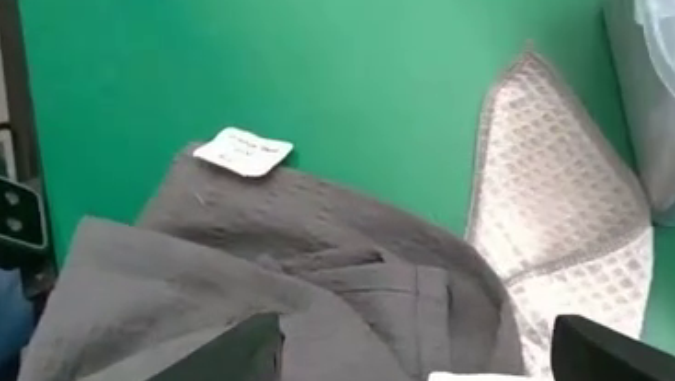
Is it pixel (291, 173) or pixel (490, 253) that's farther from the camera?
[A] pixel (490, 253) [B] pixel (291, 173)
Answer: [B] pixel (291, 173)
Where along the depth axis is pixel (194, 334), counting from the camera?
[A] 48 centimetres [B] 27 centimetres [C] 15 centimetres
Answer: [B] 27 centimetres
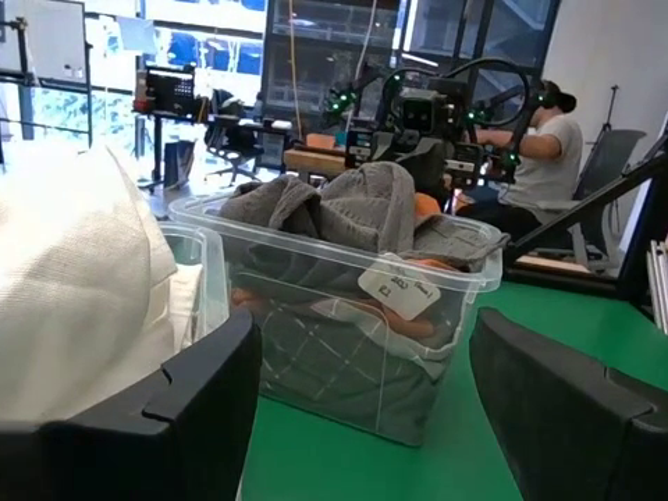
Is it pixel (183, 331) or pixel (549, 263) that's farther from the camera?
[A] pixel (549, 263) [B] pixel (183, 331)
Answer: [A] pixel (549, 263)
Where along the depth axis is pixel (363, 420), counting from the camera?
[A] 39 centimetres [B] 9 centimetres [C] 18 centimetres
Answer: [A] 39 centimetres
